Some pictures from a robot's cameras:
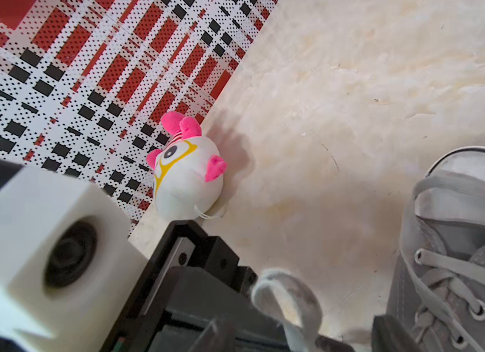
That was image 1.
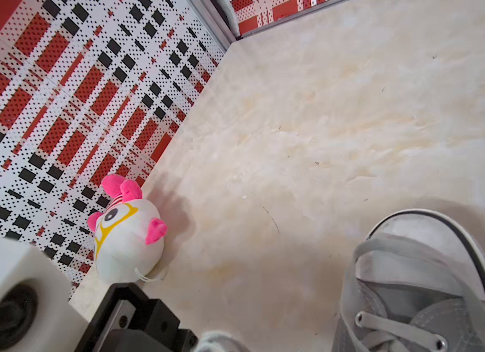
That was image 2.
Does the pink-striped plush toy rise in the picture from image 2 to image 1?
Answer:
Yes
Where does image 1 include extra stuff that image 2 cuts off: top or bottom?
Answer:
Bottom
